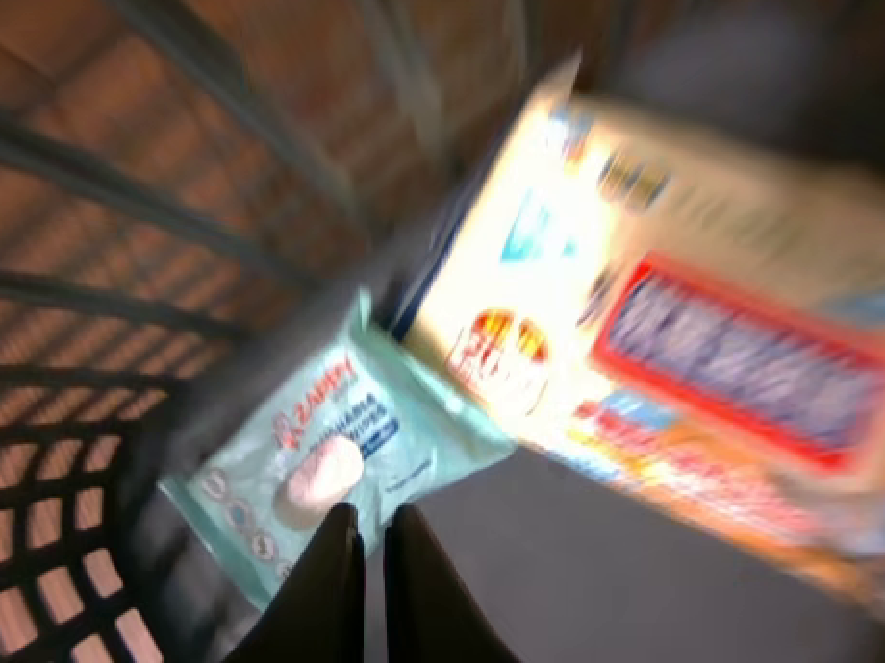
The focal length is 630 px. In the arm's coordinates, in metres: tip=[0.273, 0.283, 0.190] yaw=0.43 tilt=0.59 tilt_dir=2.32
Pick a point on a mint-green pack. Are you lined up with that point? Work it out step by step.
Mint-green pack: at (366, 433)
Going straight down, the gripper lands at: (441, 447)
Gap right in the image ≈ -0.027 m
Gap up in the image ≈ 0.005 m
Image right, in the arm's axes = (cos(yaw), sin(yaw)) = (cos(0.43), sin(0.43)) = (0.909, 0.417)
Image up, in the arm's axes = (-sin(yaw), cos(yaw)) = (-0.417, 0.909)
Move = gap right · image right + gap up · image up = -0.027 · (0.909, 0.417) + 0.005 · (-0.417, 0.909) = (-0.027, -0.007) m
Goal = tip + move = (0.273, 0.283) + (-0.027, -0.007) = (0.246, 0.276) m
Distance to move = √((-0.027)² + (-0.007)²) = 0.028 m
Lined up (within 0.02 m)? 0.028 ≥ 0.02, so no
